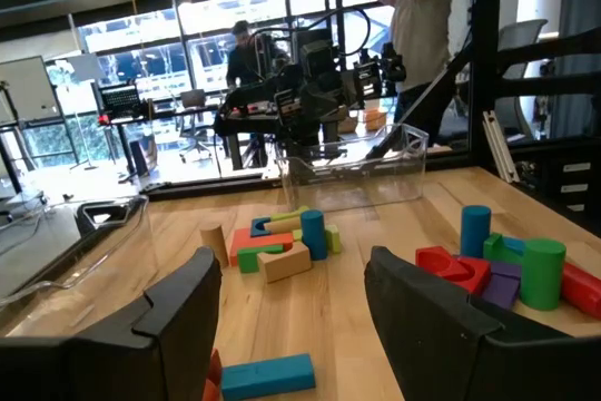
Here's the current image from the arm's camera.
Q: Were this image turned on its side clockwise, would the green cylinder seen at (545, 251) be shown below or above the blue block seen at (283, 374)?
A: below
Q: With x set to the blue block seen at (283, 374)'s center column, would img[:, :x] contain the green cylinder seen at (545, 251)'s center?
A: no
